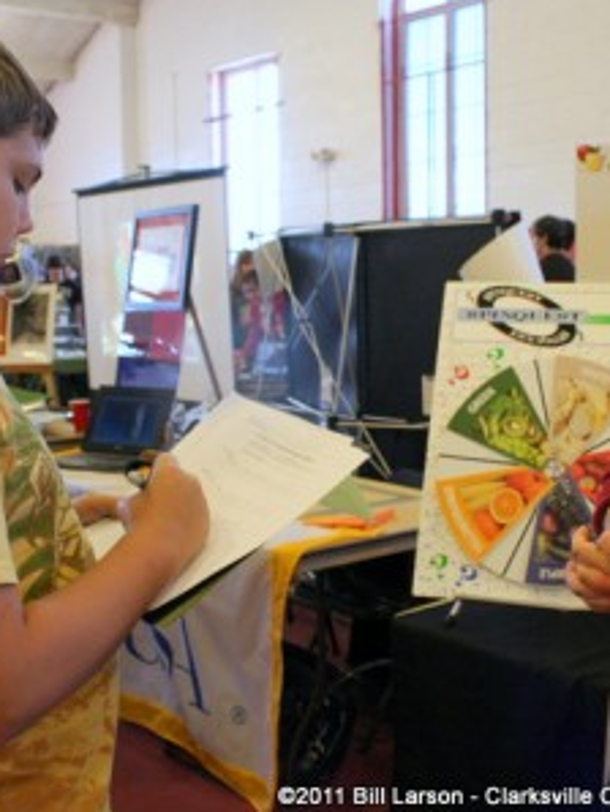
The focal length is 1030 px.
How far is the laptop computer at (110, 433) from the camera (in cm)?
296.7
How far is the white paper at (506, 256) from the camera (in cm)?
223.0
